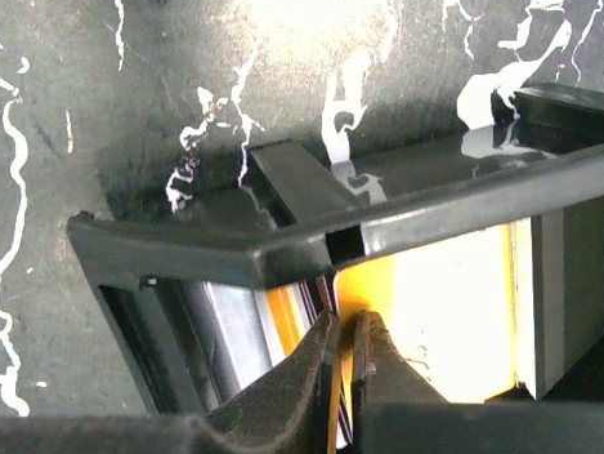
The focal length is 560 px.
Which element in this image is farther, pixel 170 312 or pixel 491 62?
pixel 491 62

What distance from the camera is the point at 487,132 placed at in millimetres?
181

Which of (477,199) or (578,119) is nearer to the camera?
(477,199)

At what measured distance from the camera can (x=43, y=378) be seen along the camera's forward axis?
0.185 m

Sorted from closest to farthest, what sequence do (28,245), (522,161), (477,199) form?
1. (477,199)
2. (522,161)
3. (28,245)

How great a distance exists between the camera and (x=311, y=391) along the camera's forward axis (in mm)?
89

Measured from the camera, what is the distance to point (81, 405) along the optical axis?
0.625 feet

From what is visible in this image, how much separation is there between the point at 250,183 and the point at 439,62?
72 mm

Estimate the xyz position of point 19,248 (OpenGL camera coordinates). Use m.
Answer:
(-0.080, -0.006, -0.171)

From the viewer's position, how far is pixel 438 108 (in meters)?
0.183

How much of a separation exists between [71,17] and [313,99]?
6.7cm

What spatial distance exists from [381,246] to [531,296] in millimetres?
84

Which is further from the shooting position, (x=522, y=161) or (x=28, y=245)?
(x=28, y=245)

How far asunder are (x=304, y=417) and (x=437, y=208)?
53mm

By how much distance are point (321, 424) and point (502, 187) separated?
60 millimetres

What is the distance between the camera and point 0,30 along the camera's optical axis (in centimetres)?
15.2

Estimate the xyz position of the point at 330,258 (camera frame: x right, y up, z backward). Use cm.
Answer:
(0.6, -0.6, -10.9)

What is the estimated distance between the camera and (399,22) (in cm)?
17.1

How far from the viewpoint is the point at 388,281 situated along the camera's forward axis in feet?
0.499

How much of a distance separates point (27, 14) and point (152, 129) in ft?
0.129

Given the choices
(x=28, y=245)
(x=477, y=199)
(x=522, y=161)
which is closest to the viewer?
(x=477, y=199)

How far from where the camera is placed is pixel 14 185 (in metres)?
0.165

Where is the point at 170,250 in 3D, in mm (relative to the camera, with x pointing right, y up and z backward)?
(-26, -5, -118)
